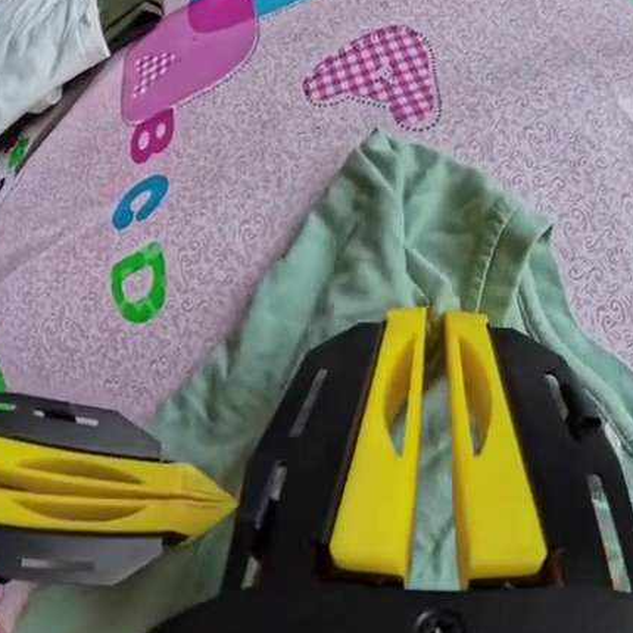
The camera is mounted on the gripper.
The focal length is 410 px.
### How far off is point (511, 97) from whoever took this picture?
A) 28.9cm
B) 56.2cm
A) 28.9cm

### Is the distance from the camera to point (573, 224) greater than the distance to point (108, 605)?
A) No
B) Yes
A) No

### Please give distance of point (548, 100) from point (549, 306).
A) 18.3cm
B) 11.9cm
A) 18.3cm

### What's the range from the camera to point (548, 100)?
A) 17.4cm
B) 27.8cm
B) 27.8cm

### Measure point (511, 97) to point (362, 2), straight line.
A) 14.3cm
B) 20.7cm
B) 20.7cm

### Can you see whether point (549, 306) or point (305, 178) is farther from the camera?
A) point (305, 178)
B) point (549, 306)
A) point (305, 178)

